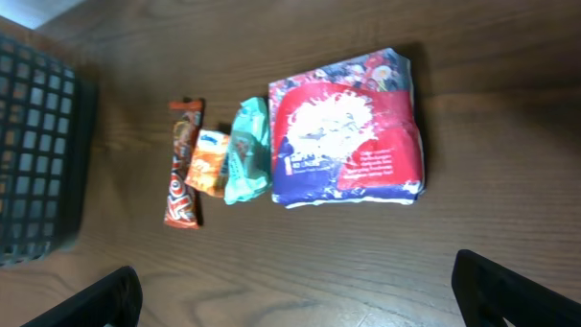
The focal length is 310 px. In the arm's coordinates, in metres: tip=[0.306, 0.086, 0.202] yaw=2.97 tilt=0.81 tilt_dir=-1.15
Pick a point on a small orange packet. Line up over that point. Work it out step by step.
Small orange packet: pixel (207, 174)
Where the gripper would land: (408, 256)
Offset right in the image: about -0.212 m
Offset up in the image: about 0.087 m
Image right, in the arm's axes = (cos(yaw), sin(yaw)) = (cos(2.97), sin(2.97)) = (-0.985, 0.171)
Image up, in the arm's axes = (-sin(yaw), cos(yaw)) = (-0.171, -0.985)
Move = offset right * image right + offset up * image up = -0.212 * (-0.985, 0.171) + 0.087 * (-0.171, -0.985) = (0.194, -0.122) m
Goal = tip + move = (0.306, 0.086) + (0.194, -0.122) = (0.500, -0.036) m
Distance to move = sqrt(0.194^2 + (-0.122)^2) = 0.229 m
Already lined up (within 0.02 m)? 0.229 >= 0.02, so no
